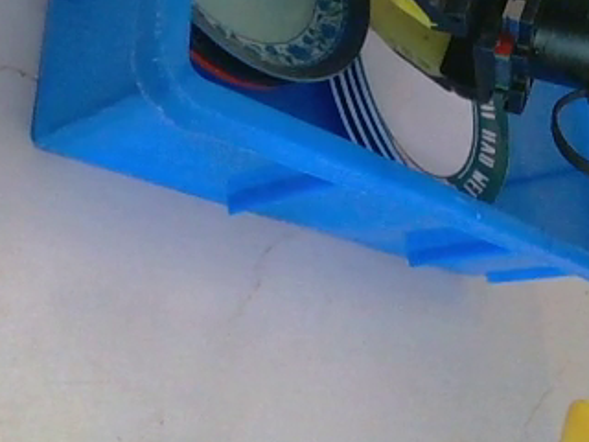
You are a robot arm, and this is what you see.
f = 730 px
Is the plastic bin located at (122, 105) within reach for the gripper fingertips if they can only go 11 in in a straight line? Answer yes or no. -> yes
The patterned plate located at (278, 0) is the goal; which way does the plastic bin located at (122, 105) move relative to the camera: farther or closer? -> farther
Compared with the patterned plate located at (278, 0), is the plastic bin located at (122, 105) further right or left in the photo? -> left
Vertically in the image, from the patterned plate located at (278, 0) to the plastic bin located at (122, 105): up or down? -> down
